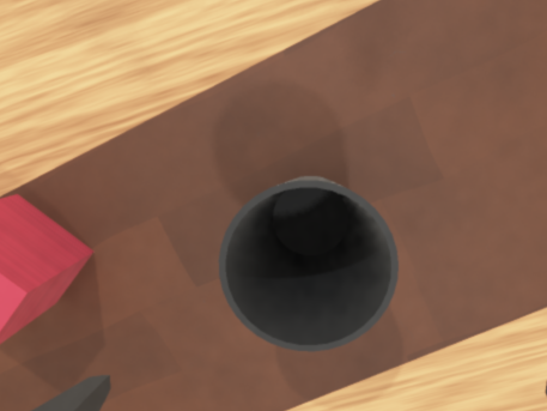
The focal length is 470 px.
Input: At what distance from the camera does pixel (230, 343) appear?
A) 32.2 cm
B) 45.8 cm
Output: A
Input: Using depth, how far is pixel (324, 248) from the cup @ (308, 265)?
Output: 2.0 cm
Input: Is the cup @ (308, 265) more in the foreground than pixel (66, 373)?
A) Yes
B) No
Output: A
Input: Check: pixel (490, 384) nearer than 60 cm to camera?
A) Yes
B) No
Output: A
